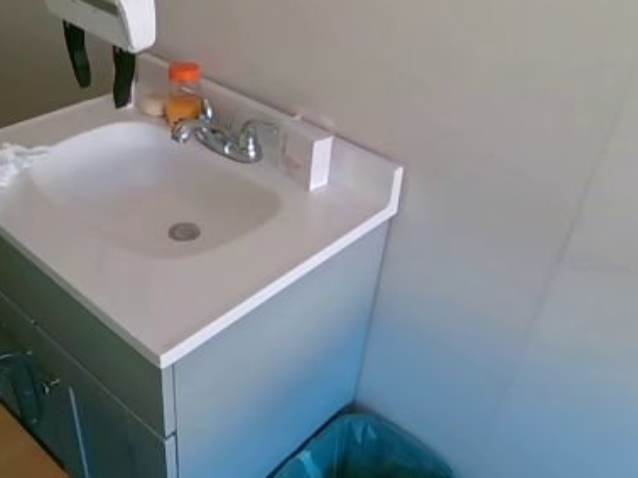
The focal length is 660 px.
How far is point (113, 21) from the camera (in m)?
0.82
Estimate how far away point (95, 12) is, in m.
0.84
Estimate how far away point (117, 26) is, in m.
0.82
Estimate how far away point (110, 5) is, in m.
0.82
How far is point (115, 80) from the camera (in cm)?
88.4
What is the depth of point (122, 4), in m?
0.79
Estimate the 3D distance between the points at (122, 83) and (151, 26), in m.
0.10
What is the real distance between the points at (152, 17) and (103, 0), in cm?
6.6
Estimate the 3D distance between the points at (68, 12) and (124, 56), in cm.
10.5
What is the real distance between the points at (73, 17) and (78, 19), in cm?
1.2
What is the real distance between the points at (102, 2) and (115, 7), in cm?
2.7
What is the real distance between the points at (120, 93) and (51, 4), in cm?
15.6
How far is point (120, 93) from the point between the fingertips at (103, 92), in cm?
5.3
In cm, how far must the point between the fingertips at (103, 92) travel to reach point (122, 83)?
6.2
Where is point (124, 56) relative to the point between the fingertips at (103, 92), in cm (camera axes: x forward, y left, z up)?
-7.8, -4.4, 2.9
